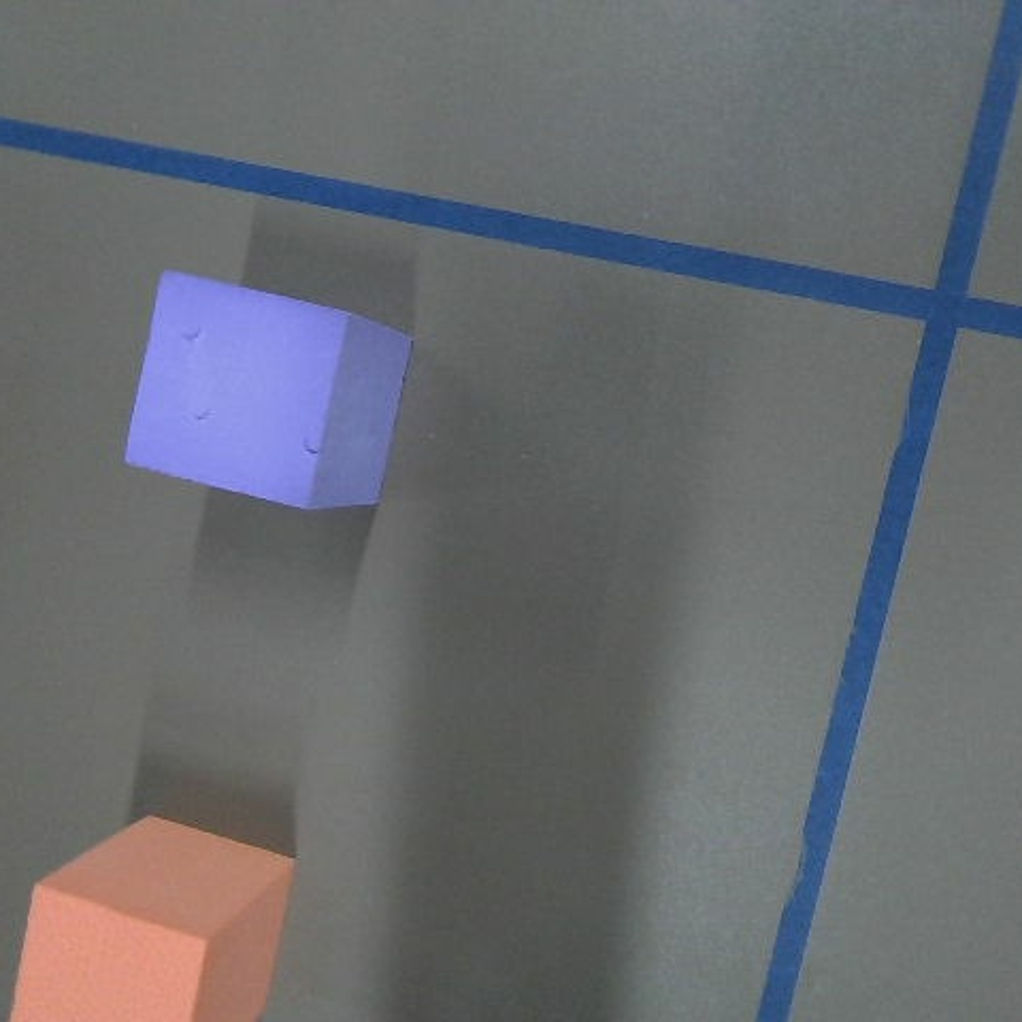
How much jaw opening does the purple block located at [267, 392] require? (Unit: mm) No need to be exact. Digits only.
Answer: 80
